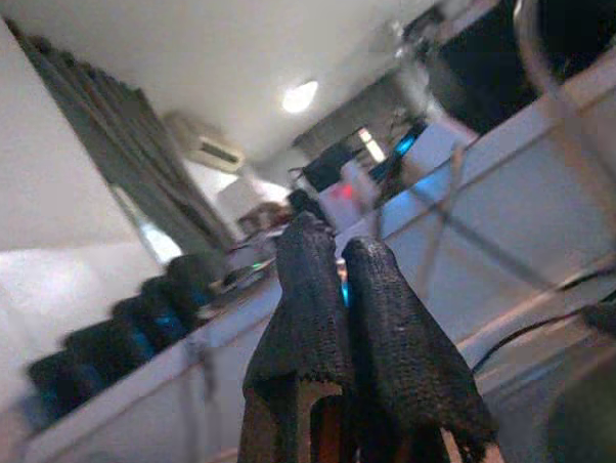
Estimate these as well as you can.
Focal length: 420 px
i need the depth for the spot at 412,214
The camera is 50.0 cm from the spot at 412,214.
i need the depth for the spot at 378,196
The camera is 50.7 cm from the spot at 378,196.
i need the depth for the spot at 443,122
The camera is 48.3 cm from the spot at 443,122.
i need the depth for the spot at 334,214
The camera is 56.1 cm from the spot at 334,214.
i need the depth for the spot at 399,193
The camera is 49.9 cm from the spot at 399,193.
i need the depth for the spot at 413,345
The camera is 6.3 cm from the spot at 413,345.
